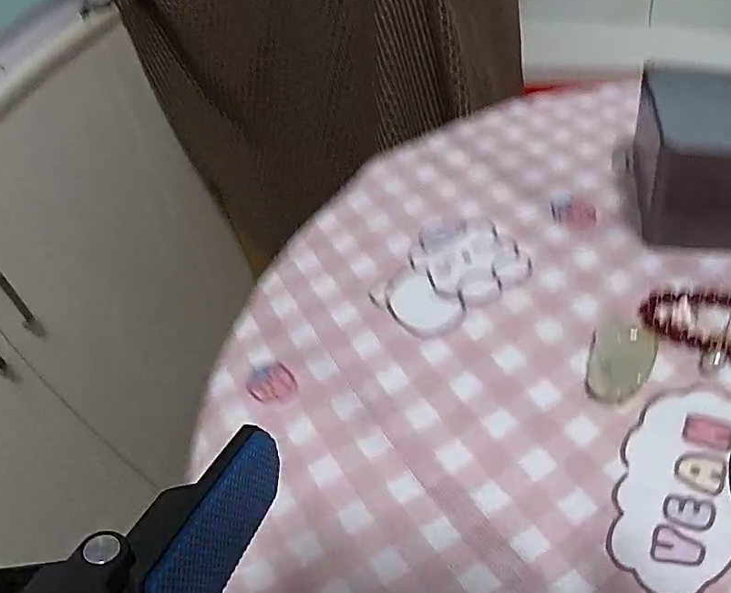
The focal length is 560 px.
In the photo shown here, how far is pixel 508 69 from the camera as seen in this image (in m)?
0.94

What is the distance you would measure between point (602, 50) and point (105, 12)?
1.01 m

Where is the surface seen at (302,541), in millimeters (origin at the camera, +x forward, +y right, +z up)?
(210, -30, -97)

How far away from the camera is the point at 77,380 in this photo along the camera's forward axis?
0.71 metres

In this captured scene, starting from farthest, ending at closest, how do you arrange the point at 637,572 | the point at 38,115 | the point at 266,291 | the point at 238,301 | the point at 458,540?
1. the point at 238,301
2. the point at 38,115
3. the point at 266,291
4. the point at 458,540
5. the point at 637,572

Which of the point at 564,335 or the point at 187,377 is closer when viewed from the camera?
the point at 564,335

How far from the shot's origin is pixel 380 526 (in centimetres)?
20.8

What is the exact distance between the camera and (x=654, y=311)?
243 millimetres

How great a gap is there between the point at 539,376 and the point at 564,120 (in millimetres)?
220

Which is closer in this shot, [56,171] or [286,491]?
[286,491]

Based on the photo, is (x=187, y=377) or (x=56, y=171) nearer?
(x=56, y=171)

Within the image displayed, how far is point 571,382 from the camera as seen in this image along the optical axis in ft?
0.76

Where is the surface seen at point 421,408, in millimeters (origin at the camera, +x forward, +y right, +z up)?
(241, 23, -49)

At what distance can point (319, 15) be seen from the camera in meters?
0.66

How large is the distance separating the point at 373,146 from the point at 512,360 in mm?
556

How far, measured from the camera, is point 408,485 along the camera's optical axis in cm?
21.7

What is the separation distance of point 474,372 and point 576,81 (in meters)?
1.03

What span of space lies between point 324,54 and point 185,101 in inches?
10.94

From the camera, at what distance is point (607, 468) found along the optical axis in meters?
0.20

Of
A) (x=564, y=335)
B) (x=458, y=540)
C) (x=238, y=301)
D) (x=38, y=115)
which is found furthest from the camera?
(x=238, y=301)

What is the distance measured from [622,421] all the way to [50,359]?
695 mm

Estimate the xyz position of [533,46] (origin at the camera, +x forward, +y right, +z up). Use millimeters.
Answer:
(1137, 359, 568)

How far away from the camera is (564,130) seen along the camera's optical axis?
1.183ft
